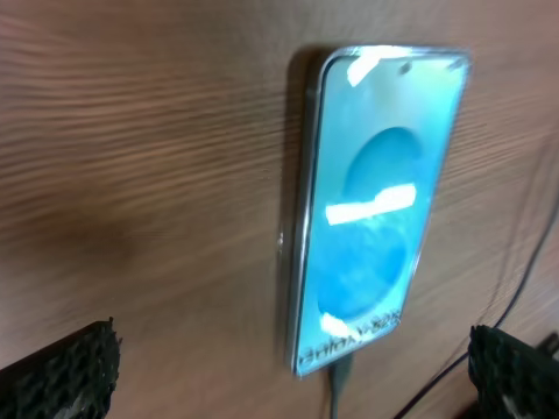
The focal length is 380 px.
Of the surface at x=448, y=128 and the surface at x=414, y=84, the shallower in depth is the surface at x=414, y=84.
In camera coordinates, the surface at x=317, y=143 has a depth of 12 cm.
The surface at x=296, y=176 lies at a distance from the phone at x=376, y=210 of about 4 cm.
